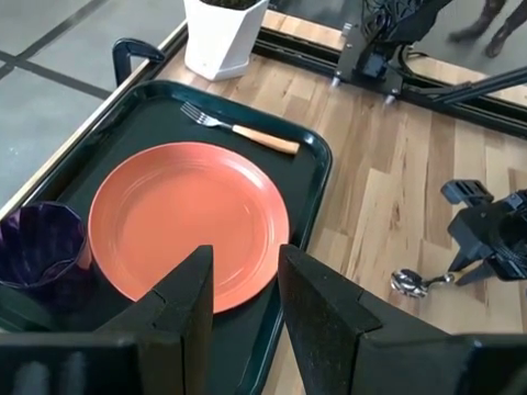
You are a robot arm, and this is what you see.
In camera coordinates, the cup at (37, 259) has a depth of 39.5 cm.
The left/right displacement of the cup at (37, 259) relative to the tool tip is 21.2 cm to the left.
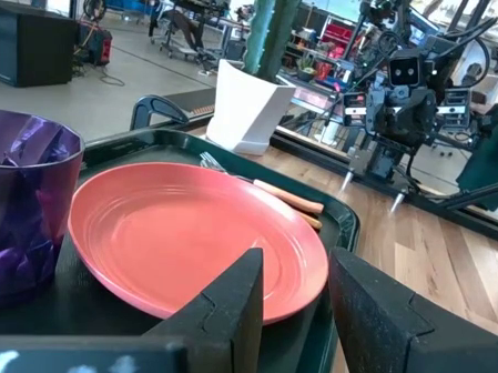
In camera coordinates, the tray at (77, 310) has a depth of 26.4 cm.
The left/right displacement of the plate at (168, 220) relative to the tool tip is 11.9 cm to the left.
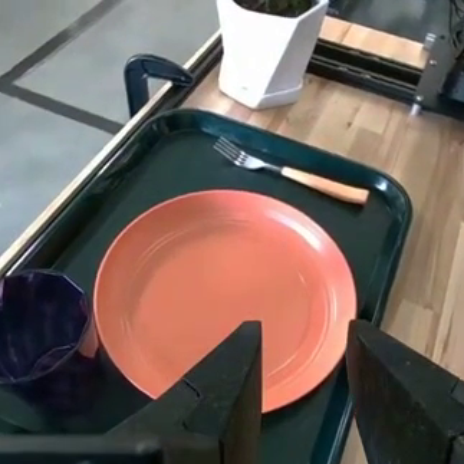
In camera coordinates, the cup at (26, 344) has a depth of 39.3 cm.
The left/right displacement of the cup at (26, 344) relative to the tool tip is 21.6 cm to the left.
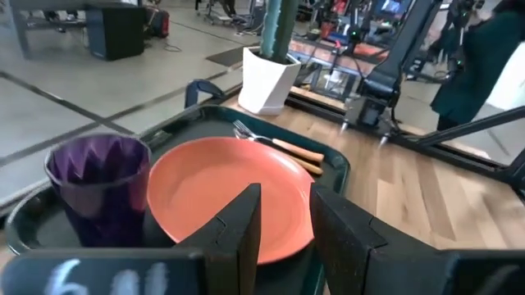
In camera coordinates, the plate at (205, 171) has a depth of 43.6 cm.
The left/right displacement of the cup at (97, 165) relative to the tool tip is 19.5 cm to the left.
